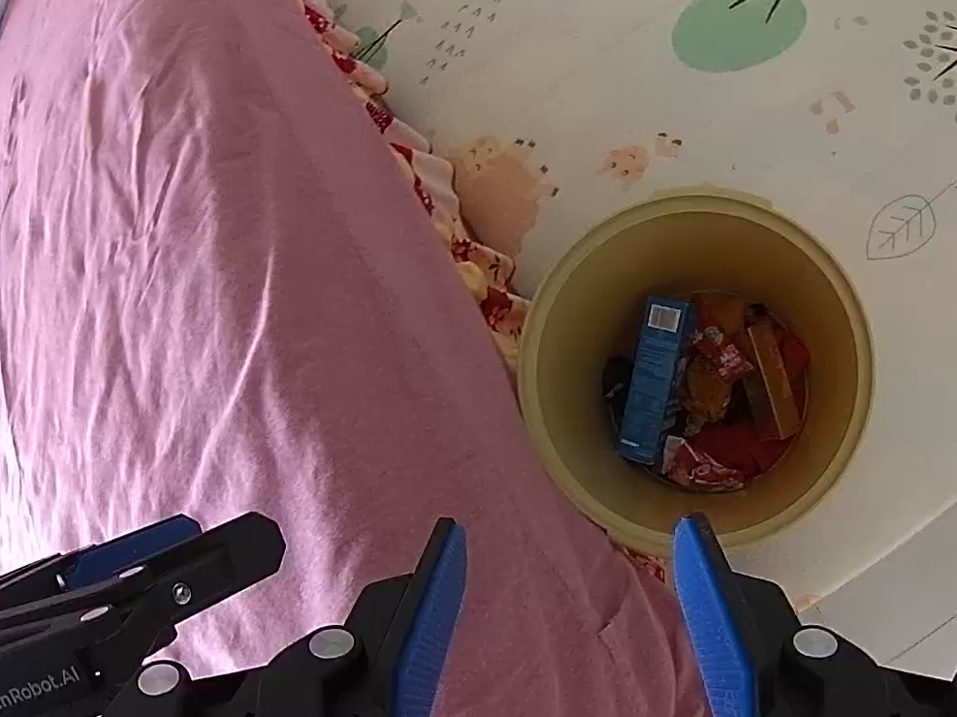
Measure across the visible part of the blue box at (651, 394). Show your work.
True size ≈ 18.2 cm
Opposite edges: (636, 463), (673, 299)
Size in pixels = √((673 − 636)² + (463 − 299)²) = 168 px
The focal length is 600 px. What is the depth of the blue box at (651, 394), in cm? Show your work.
Distance = focal length × true size ÷ size in pixels = 600 × 18.2 ÷ 168 = 65.0 cm
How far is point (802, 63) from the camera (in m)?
0.683
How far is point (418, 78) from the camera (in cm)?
86.0
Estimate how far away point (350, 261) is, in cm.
35.4
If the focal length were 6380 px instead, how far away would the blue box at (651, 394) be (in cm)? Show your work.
Distance = focal length × true size ÷ size in pixels = 6380 × 18.2 ÷ 168 = 691.2 cm
